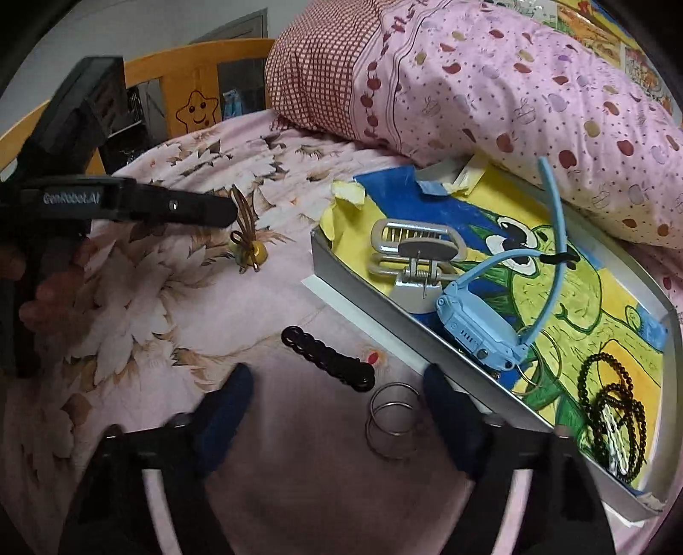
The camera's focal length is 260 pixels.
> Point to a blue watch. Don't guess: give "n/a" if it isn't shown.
(478, 325)
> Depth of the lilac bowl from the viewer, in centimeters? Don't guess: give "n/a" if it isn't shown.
n/a
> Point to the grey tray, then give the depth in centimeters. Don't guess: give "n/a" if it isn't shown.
(384, 308), 13.3 cm
